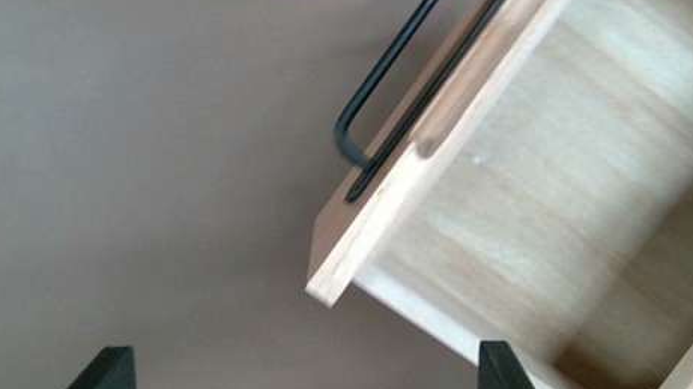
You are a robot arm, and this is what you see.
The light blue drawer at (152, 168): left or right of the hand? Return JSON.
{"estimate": null}
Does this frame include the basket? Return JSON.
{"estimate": false}
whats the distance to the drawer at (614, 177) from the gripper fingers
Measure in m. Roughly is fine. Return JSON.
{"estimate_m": 0.30}
